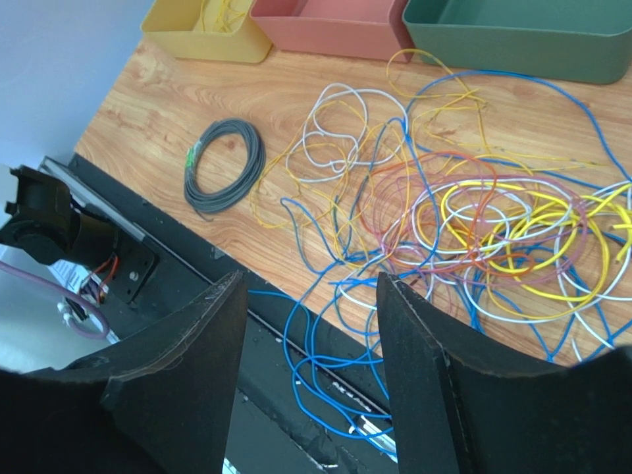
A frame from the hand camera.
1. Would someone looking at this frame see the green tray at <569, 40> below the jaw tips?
no
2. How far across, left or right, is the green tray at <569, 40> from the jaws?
right 7.5 inches
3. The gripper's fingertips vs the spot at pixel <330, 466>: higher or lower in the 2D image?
higher
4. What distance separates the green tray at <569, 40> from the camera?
roughly 12.2 inches
